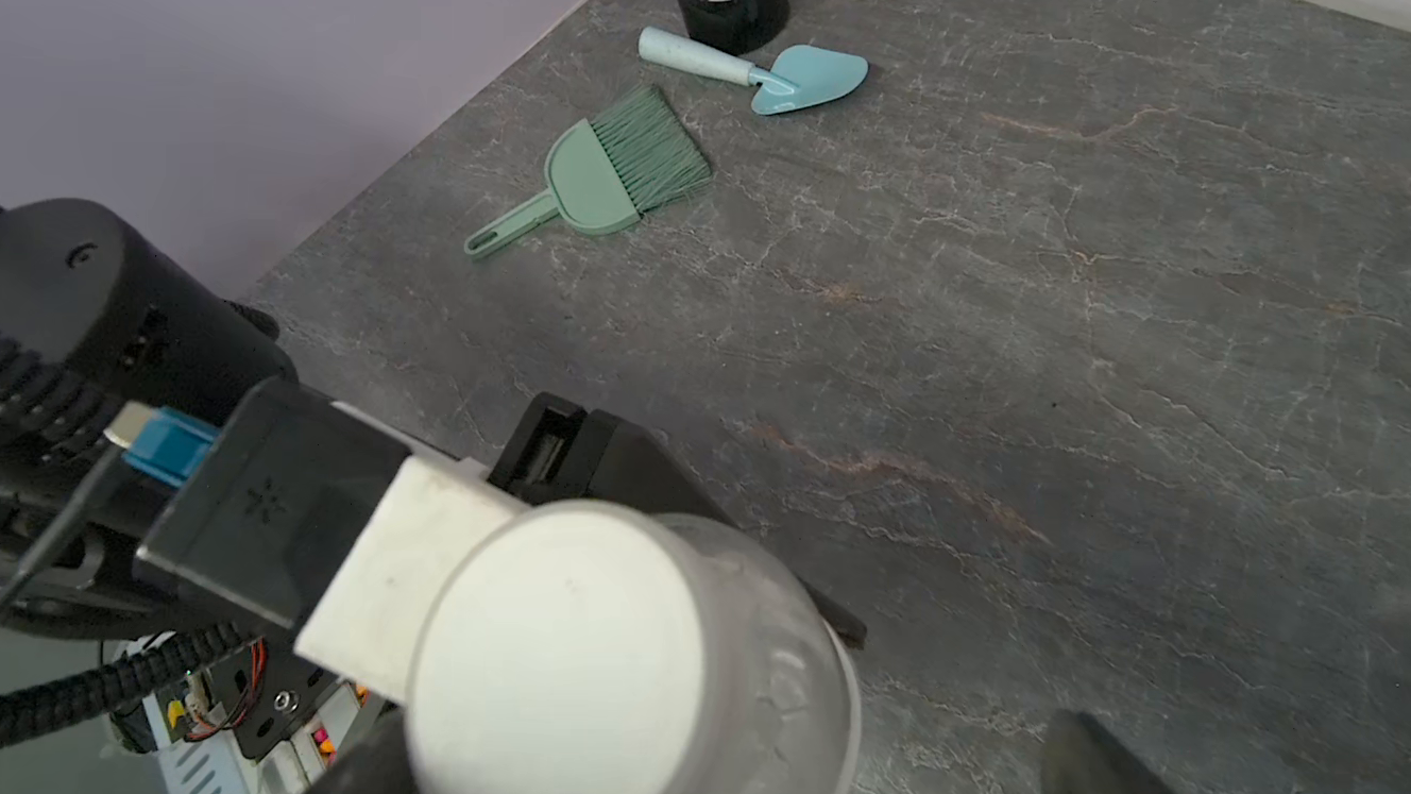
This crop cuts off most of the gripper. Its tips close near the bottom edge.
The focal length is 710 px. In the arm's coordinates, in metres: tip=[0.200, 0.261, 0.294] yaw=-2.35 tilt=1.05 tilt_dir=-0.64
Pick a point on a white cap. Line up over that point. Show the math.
White cap: pixel (564, 666)
Where the gripper would land: (733, 762)
Gap right in the image ≈ -0.016 m
Gap up in the image ≈ 0.008 m
Image right, in the arm's axes = (cos(yaw), sin(yaw)) = (cos(-2.35), sin(-2.35)) = (-0.703, -0.711)
Image up, in the arm's axes = (-sin(yaw), cos(yaw)) = (0.711, -0.703)
Move = gap right · image right + gap up · image up = -0.016 · (-0.703, -0.711) + 0.008 · (0.711, -0.703) = (0.017, 0.006) m
Goal = tip + move = (0.200, 0.261) + (0.017, 0.006) = (0.217, 0.267) m
Length of the move = √(0.017² + 0.006²) = 0.018 m
Lined up before moving (within 0.02 m)? 0.018 < 0.02, so yes
